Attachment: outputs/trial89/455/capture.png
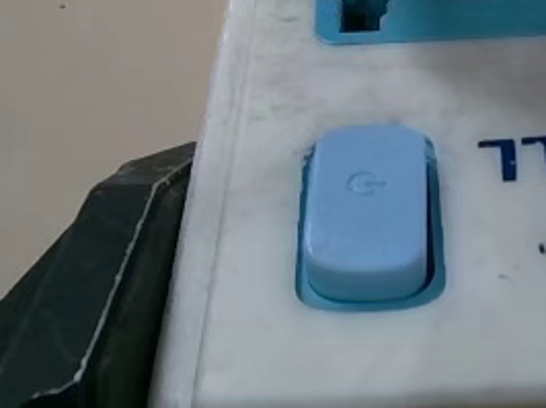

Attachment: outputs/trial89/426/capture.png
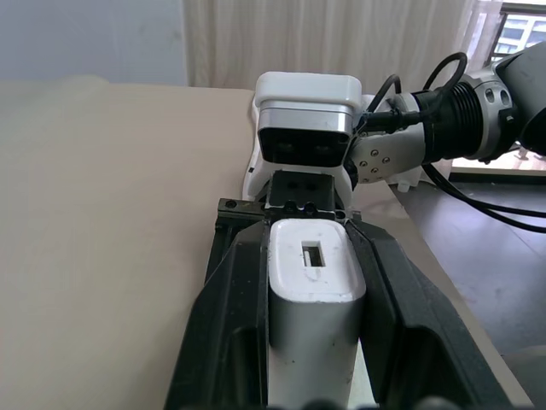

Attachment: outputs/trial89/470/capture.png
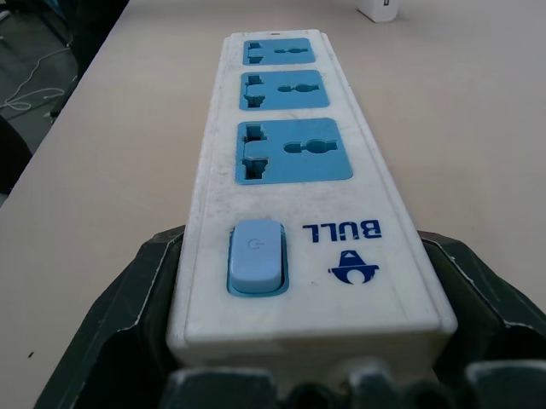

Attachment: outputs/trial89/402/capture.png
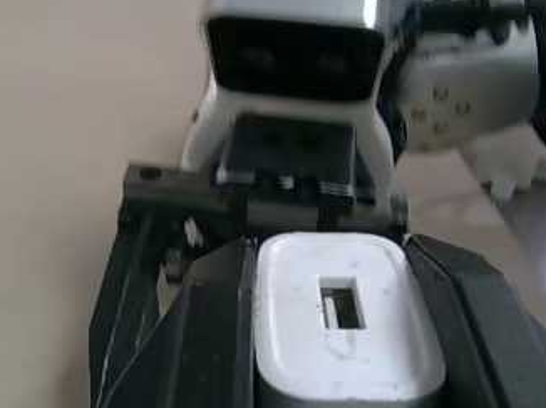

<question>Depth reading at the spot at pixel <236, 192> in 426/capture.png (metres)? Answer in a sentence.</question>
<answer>I'd say 0.323 metres.</answer>
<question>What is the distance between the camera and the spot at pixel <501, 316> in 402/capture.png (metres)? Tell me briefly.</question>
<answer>0.074 metres.</answer>
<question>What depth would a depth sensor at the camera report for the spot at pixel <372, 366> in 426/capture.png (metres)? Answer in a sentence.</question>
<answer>Its depth is about 0.072 metres.</answer>
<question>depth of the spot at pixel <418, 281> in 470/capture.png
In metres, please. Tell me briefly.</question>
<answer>Maybe 0.067 metres.</answer>
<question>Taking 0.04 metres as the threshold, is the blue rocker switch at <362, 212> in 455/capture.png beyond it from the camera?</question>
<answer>yes</answer>
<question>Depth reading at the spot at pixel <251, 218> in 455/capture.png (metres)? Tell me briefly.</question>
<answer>0.075 metres or so.</answer>
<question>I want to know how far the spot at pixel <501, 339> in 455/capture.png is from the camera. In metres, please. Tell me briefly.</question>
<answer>0.065 metres from the camera.</answer>
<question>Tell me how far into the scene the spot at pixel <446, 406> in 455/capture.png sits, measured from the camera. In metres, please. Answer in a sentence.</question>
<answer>It's roughly 0.063 metres from the lens.</answer>
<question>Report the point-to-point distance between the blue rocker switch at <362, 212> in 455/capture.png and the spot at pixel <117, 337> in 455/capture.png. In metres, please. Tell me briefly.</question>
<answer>Estimated: 0.022 metres.</answer>
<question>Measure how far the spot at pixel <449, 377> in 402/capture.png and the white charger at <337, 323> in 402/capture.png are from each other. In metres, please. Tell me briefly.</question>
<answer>Approximately 0.015 metres.</answer>
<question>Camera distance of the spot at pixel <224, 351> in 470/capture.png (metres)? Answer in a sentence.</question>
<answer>I'd estimate 0.061 metres.</answer>
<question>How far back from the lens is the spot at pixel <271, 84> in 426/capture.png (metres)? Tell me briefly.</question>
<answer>Around 0.144 metres.</answer>
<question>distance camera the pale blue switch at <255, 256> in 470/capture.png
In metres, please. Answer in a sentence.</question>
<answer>It's about 0.068 metres away.</answer>
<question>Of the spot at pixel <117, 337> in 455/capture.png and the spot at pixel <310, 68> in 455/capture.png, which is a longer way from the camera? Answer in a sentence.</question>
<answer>That's the spot at pixel <310, 68> in 455/capture.png.</answer>
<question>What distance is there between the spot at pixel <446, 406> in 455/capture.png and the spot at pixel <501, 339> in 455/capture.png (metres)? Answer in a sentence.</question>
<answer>I'd say 0.007 metres.</answer>
